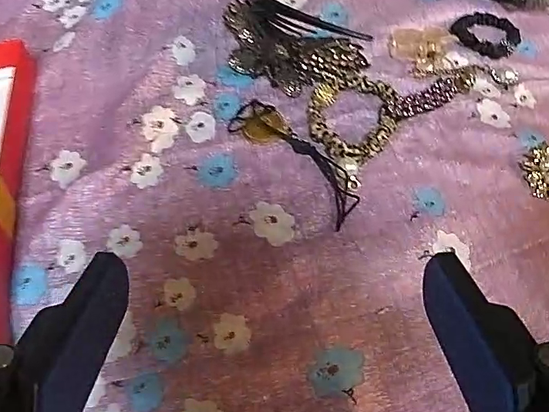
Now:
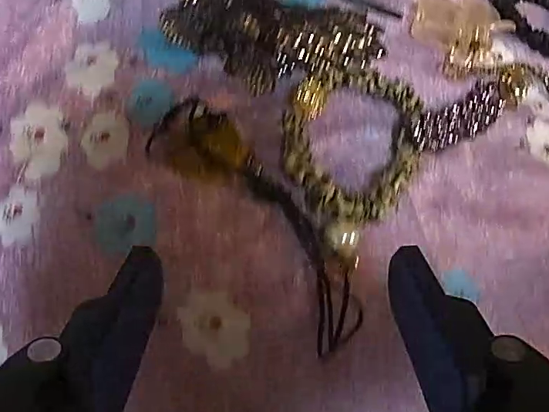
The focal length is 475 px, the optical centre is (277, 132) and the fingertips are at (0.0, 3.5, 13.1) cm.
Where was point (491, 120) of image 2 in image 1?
[447, 100]
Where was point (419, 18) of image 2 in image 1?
[395, 44]
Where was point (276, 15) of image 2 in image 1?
[297, 46]
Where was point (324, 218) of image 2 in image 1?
[336, 159]
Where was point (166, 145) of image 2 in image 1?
[239, 126]
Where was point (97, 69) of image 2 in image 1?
[192, 88]
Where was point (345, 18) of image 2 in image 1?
[337, 43]
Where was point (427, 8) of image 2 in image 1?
[399, 37]
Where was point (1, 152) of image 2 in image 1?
[136, 135]
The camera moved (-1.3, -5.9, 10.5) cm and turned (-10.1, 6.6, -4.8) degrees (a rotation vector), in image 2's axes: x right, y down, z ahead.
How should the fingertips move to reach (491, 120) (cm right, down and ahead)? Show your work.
In image 1: (447, 100)
Lens distortion: noticeable, but triangulation still works here
Without the rotation = (447, 100) rotated by (10.1, -6.6, 4.8) degrees = (396, 29)
Shift in x = 396 − 491 = -95 px
Pixels from centre = 396 − 277 = 119 px
Depth = (focal length × move right − pixels from centre × move ahead) / shift = (475 × (-1.3) − 119 × 10.5) / (-95) = (-617.5 − 1249.5) / (-95) = -1867 / (-95) = 19.7 cm
Right of the camera ≈ 9.6 cm
Down from the camera ≈ -0.5 cm
Offset = (right, down, depth) − fingertips = (9.6, -0.5, 19.7) − (0.0, 3.5, 13.1) = (9.6, -4.0, 6.6) cm
Would the fingertips close on that exact spot? no
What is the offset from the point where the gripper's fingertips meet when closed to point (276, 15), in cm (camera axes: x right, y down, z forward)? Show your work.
In image 1: (297, 46)
Lens distortion: small
Without the rotation = (297, 46) rotated by (10.1, -6.6, 4.8) degrees = (253, -45)
Shift in y = -45 − 15 = -60 px
Pixels from centre = -45 − 132 = -177 px
Depth = (focal length × move down − pixels from centre × move ahead) / shift = (475 × (-5.9) − (-177) × 10.5) / (-60) = (-2802.5 − (-1858.5)) / (-60) = -944 / (-60) = 15.7 cm
Right of the camera = (x − centre x) × depth / focal length = (276 − 277) × 15.7 / 475 = 0.0 cm
Down from the camera = (y − centre y) × depth / focal length = (15 − 132) × 15.7 / 475 = -3.9 cm
Offset = (right, down, depth) − fingertips = (0.0, -3.9, 15.7) − (0.0, 3.5, 13.1) = (0.0, -7.4, 2.6) cm
Would the fingertips close on that exact spot? no
